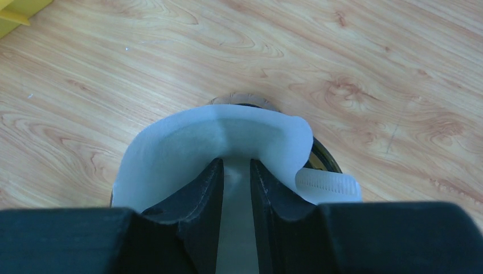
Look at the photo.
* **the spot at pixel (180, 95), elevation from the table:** 0.0 cm
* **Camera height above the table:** 26.7 cm
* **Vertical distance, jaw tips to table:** 12.4 cm
